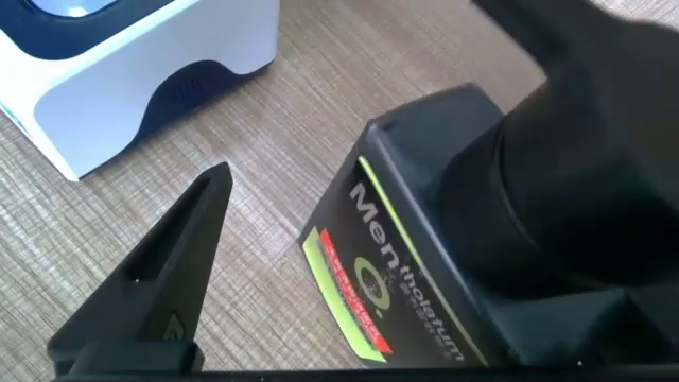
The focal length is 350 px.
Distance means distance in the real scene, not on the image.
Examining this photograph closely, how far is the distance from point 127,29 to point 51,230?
0.082 m

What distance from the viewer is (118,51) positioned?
0.106m

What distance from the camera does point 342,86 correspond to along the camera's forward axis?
0.632 ft

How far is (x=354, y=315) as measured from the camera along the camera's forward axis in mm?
117

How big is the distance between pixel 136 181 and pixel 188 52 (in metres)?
0.058

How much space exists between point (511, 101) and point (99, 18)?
22.4cm

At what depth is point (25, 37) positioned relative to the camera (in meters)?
0.098

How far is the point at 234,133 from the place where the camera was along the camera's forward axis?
0.545 ft

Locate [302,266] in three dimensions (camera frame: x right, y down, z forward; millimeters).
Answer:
(-15, 34, 152)

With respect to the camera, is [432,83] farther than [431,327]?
Yes

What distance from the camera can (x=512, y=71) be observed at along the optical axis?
235 millimetres

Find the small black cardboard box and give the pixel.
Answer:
(393, 277)

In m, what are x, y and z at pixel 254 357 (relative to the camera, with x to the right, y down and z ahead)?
(-0.032, 0.066, 0.134)

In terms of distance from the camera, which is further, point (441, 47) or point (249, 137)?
point (441, 47)

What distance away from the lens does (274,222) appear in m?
0.155

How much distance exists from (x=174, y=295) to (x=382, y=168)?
5.5 cm

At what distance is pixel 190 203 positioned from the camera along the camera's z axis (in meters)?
0.098

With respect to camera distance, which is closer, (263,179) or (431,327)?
(431,327)
